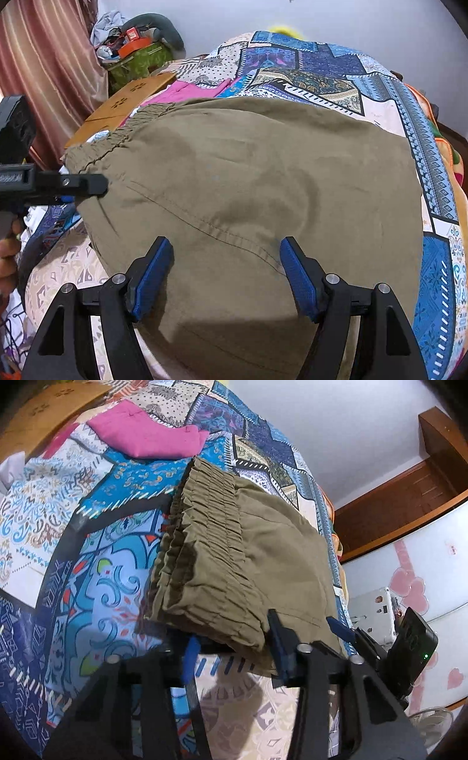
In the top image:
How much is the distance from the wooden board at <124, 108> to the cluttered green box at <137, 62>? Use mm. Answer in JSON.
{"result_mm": 941}
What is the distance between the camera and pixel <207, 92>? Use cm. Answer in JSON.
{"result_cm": 48.5}
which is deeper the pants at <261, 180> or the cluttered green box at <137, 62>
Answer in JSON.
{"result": "cluttered green box"}
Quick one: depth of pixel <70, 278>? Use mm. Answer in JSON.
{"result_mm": 90}
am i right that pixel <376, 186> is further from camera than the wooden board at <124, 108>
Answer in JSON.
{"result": false}
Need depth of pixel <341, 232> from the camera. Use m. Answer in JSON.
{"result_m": 0.114}
